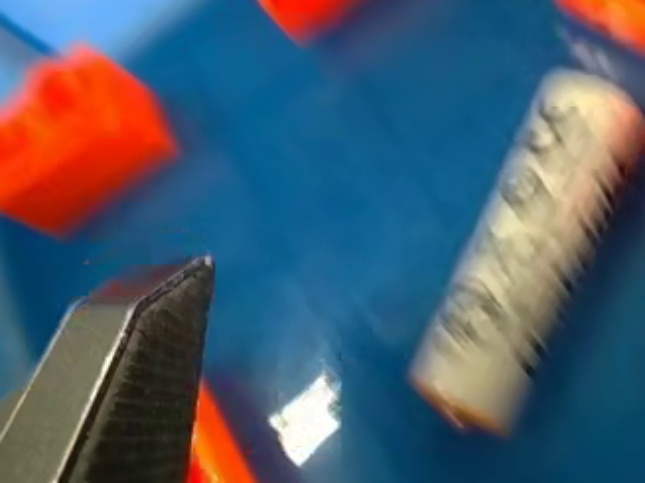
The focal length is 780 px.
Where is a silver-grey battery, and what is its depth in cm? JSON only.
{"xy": [529, 251], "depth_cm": 10.6}
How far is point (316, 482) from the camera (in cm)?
11.7
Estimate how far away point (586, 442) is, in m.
0.102
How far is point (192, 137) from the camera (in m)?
0.147
